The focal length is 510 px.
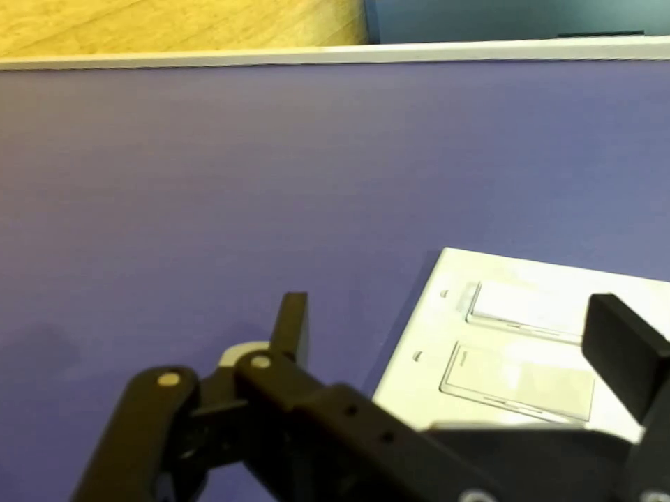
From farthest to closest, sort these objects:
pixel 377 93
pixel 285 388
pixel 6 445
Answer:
1. pixel 377 93
2. pixel 6 445
3. pixel 285 388

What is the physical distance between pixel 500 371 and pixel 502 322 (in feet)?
0.102

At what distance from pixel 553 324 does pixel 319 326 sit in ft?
0.413

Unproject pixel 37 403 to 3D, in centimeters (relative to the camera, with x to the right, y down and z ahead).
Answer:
(-16.3, 8.4, 28.6)

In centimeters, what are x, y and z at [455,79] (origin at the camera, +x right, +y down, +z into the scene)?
(13.4, -19.1, 56.4)

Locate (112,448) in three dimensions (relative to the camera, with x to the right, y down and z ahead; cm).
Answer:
(-3.8, 3.4, 8.9)

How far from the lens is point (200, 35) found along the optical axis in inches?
64.14

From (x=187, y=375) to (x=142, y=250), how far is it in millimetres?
300

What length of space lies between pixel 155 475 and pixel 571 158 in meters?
0.385

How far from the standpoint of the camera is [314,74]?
2.161 feet

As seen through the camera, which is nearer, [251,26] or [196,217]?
[196,217]

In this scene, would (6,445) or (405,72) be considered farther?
(405,72)

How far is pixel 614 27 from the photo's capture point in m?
2.048

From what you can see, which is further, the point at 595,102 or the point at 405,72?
the point at 405,72

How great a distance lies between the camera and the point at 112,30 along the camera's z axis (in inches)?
53.12

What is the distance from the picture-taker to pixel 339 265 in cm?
33.4

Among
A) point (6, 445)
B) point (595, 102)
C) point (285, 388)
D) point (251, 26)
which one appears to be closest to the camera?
point (285, 388)

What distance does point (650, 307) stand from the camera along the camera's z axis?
0.252 meters

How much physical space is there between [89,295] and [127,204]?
0.393ft

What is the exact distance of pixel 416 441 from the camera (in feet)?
0.272

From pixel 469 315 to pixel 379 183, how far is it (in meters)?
0.165

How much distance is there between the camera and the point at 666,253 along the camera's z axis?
287 millimetres

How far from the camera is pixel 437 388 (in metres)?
0.243
